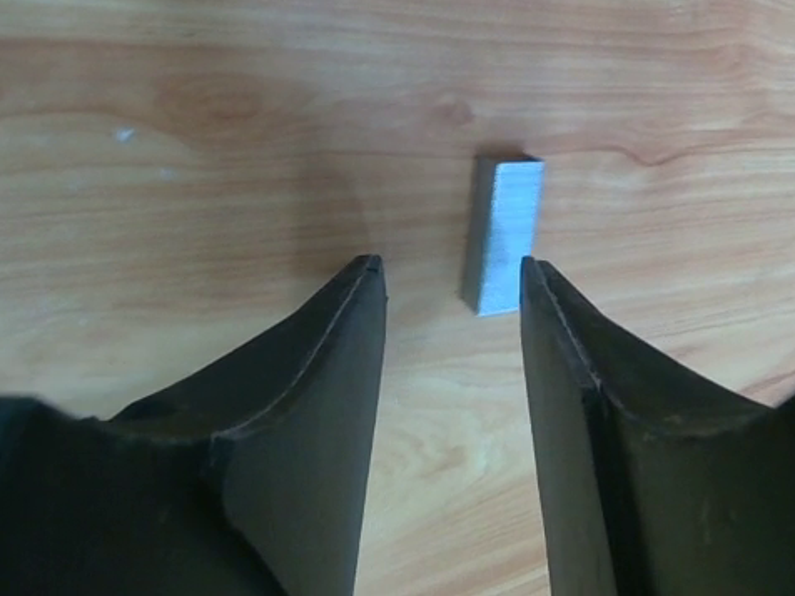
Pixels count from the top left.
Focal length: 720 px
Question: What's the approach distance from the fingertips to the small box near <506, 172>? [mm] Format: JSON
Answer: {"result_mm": 21}

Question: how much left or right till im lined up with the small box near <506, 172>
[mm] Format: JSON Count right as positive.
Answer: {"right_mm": 17}

